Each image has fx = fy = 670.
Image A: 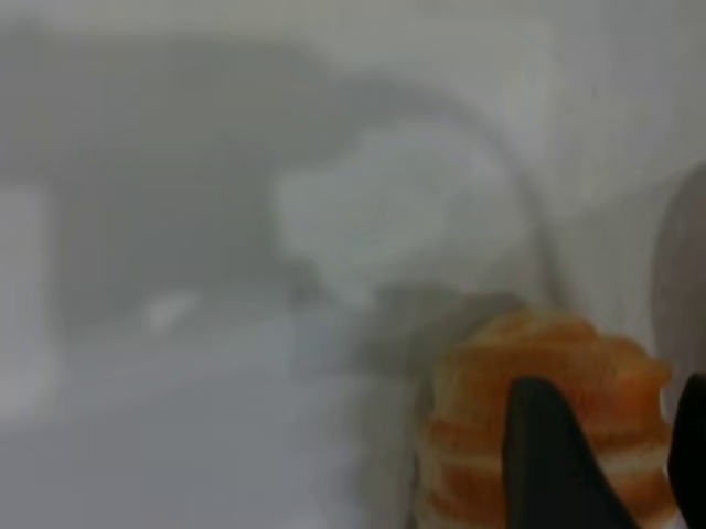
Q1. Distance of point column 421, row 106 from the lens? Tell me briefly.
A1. 0.170m or so.

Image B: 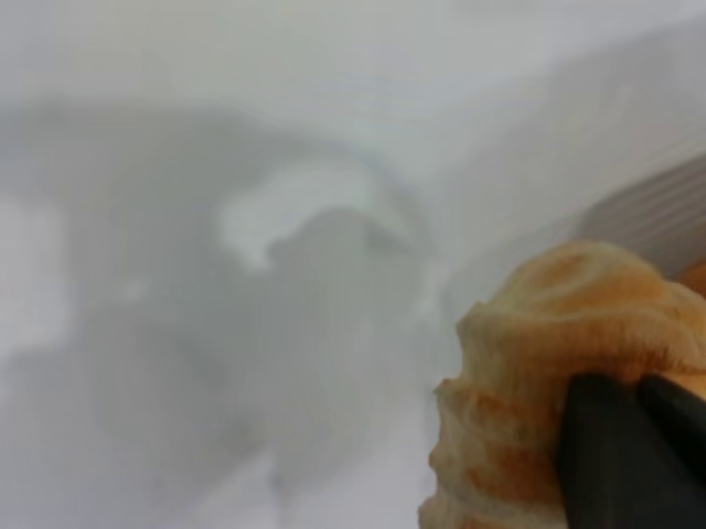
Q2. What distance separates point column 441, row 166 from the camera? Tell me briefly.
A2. Roughly 0.259m from the viewpoint.

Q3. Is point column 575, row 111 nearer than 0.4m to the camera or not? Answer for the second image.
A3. yes

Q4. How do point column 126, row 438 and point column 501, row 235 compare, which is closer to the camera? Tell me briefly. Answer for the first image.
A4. point column 126, row 438

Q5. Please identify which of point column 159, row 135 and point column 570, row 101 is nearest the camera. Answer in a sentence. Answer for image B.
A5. That would be point column 159, row 135.

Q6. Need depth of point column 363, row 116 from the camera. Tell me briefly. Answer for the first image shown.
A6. Somewhere near 0.165m.

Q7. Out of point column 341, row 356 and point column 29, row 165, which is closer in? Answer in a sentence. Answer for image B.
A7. The nearer one is point column 29, row 165.

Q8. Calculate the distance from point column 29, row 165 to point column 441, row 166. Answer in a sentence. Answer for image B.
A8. It's about 0.143m.

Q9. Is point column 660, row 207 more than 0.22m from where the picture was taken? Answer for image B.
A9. yes

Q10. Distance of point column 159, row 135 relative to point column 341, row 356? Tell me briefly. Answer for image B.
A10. About 0.102m, straight-line.

